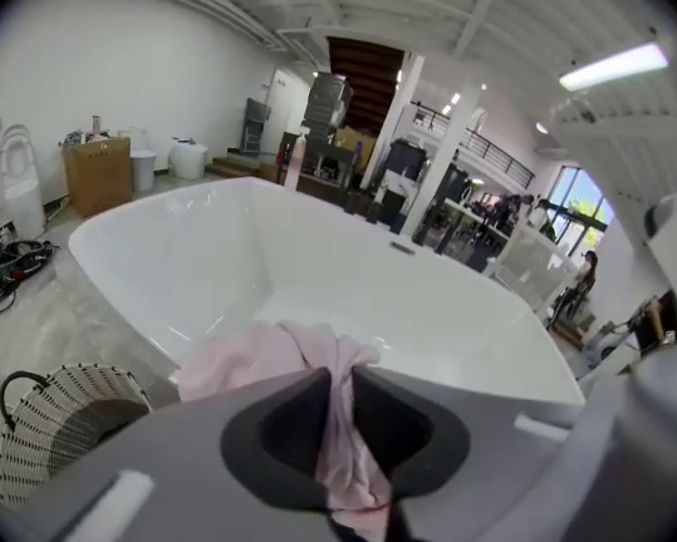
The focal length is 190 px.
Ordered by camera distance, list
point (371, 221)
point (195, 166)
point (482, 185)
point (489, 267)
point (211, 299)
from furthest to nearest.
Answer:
point (482, 185)
point (195, 166)
point (489, 267)
point (371, 221)
point (211, 299)

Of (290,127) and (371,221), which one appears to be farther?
(290,127)

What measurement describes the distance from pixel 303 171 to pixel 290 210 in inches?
92.28

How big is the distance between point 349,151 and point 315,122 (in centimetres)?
107.1

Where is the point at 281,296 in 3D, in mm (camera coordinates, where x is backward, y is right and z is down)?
(-856, -265, 120)

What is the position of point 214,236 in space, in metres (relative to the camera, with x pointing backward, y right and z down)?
(-0.588, -0.436, -0.124)

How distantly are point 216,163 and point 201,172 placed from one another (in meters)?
0.746

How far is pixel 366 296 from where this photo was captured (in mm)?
801

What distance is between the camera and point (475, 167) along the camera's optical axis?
6186 millimetres

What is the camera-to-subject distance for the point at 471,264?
9.305 ft

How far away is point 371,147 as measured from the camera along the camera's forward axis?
251.4 centimetres

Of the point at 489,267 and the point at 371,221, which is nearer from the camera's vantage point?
the point at 371,221

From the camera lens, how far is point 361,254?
746 mm

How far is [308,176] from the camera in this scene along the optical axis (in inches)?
99.10

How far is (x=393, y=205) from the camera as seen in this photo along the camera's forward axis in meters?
2.282

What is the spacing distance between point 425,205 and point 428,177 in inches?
15.72

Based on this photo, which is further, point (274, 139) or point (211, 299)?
point (274, 139)

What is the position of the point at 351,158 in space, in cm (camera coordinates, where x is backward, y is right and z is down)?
(-221.2, 16.0, -143.8)

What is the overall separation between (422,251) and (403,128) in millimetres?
3972

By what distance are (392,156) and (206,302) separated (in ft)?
10.094

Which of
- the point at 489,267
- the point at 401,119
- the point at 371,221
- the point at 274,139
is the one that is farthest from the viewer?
the point at 274,139

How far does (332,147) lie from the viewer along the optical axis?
217.0 centimetres

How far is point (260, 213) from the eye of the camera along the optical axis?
2.494 ft
